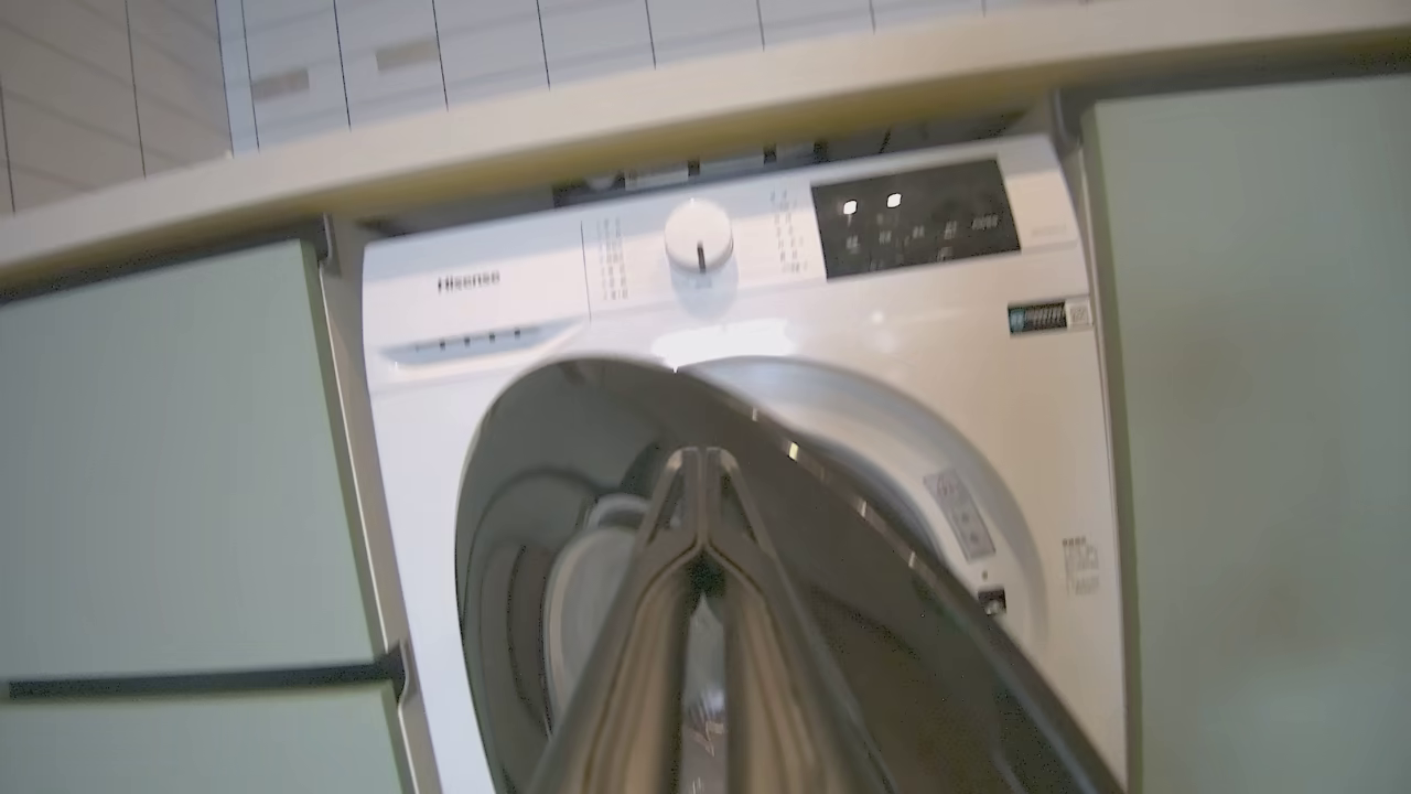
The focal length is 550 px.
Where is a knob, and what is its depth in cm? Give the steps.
Position in the image: (698, 235)
Edge pixels: (698, 199), (698, 274)
Span in pixels = 274 - 199 = 75 px
Actual span ≈ 5.6 cm
Distance from the camera = focal length · actual span / span in pixels = 550 · 5.6 / 75 = 41.1 cm
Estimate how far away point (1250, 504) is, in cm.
41.1
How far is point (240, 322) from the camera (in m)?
0.432
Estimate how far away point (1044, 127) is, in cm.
40.3
